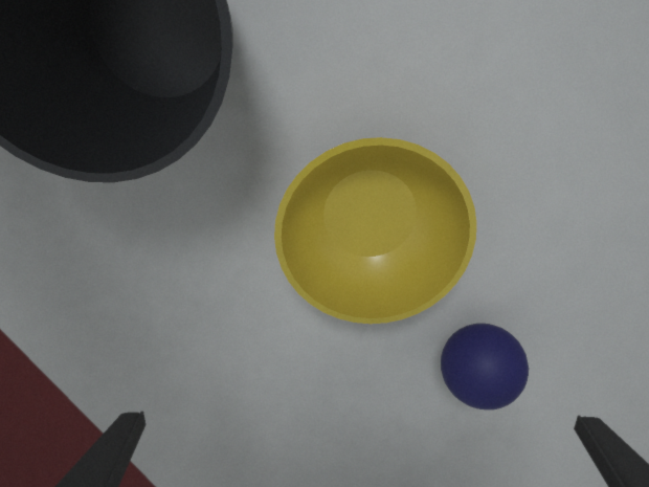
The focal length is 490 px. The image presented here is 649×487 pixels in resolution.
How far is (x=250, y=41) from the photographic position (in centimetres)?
20.8

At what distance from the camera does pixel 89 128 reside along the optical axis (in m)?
0.175

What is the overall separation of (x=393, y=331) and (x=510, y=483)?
0.142 metres

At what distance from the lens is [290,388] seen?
0.929ft

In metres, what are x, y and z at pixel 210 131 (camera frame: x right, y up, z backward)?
(-0.051, 0.051, -0.223)

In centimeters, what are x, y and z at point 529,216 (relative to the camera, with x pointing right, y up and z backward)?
(10.0, 1.3, -23.9)

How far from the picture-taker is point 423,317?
0.264m

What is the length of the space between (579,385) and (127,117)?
0.274m

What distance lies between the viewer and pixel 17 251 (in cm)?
24.8

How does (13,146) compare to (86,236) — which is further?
(86,236)

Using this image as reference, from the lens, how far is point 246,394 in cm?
28.5

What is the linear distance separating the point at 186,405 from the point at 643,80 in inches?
11.25

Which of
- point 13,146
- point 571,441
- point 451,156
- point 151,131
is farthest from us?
point 571,441

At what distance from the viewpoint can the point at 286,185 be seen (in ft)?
0.766

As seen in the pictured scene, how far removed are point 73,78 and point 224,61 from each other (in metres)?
0.083

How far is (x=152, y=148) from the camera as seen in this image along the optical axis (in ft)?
0.538

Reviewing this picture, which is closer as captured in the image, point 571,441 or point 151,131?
point 151,131
